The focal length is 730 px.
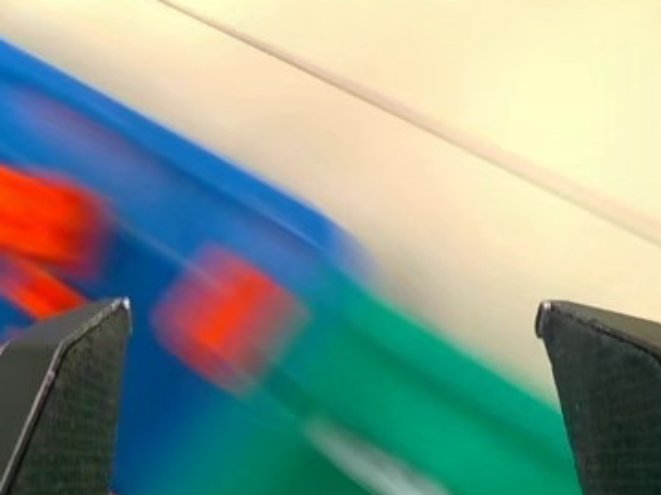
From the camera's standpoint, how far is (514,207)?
293 mm

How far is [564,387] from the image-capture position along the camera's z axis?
103 millimetres

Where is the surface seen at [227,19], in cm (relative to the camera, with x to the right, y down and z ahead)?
(-5.0, -11.0, 34.9)

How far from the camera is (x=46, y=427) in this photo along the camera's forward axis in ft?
0.216

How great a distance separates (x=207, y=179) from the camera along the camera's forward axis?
0.239m

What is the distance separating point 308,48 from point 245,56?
2.9 cm

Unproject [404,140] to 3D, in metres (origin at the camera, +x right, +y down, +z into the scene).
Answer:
(0.030, -0.044, 0.310)

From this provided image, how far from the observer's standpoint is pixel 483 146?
0.311 meters

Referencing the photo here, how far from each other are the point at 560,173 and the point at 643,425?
0.236m

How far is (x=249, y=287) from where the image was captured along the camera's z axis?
0.240m

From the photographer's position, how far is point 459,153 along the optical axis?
308 mm

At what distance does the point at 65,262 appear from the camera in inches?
10.03

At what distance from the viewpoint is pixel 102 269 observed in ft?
0.832

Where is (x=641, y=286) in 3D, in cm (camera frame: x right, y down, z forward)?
(11.0, 1.4, 27.7)
